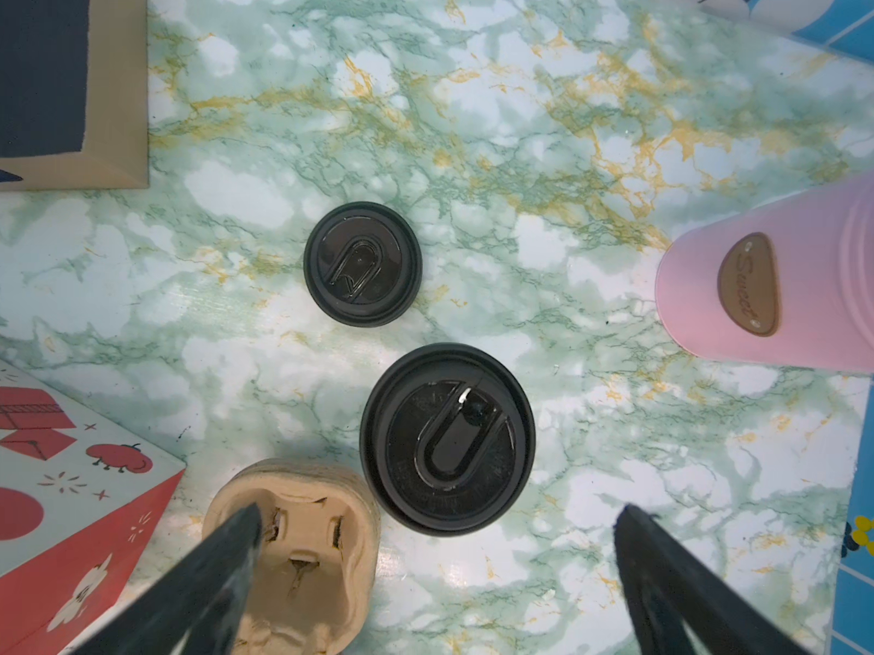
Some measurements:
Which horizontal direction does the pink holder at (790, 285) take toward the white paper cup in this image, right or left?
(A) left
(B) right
A
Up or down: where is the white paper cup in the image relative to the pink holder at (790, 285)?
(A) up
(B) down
B
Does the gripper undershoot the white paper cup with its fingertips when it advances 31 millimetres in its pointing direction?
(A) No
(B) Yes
B
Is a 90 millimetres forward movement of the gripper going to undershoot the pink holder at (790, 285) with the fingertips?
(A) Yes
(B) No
A
